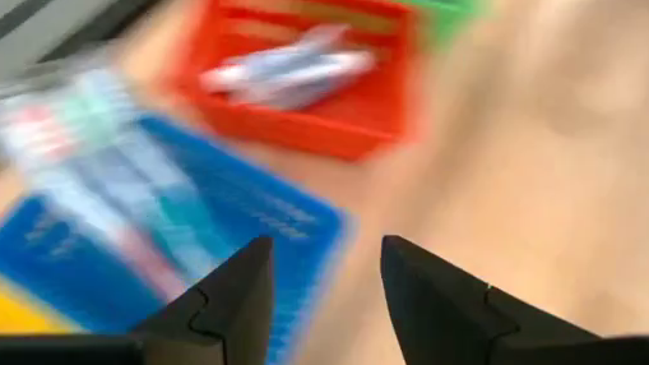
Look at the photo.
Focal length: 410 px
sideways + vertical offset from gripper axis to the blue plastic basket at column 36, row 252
Left by 14.8 centimetres, down by 5.3 centimetres
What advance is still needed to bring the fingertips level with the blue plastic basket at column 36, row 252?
9.7 centimetres
